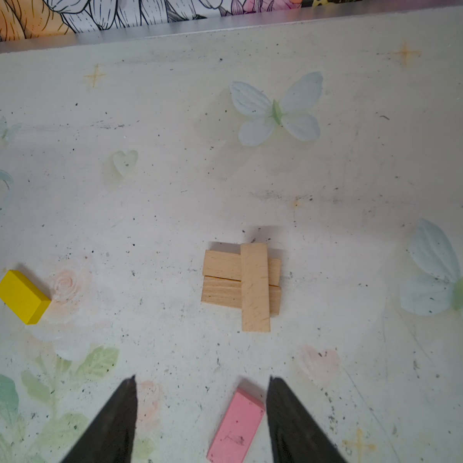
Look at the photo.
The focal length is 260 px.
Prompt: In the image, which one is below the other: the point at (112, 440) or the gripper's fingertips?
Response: the point at (112, 440)

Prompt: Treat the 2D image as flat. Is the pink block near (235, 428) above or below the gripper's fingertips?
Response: below

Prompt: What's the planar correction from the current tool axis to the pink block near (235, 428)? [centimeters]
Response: right 3.2 centimeters, down 15.1 centimeters

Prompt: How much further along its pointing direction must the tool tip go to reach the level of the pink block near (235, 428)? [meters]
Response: 0.075 meters

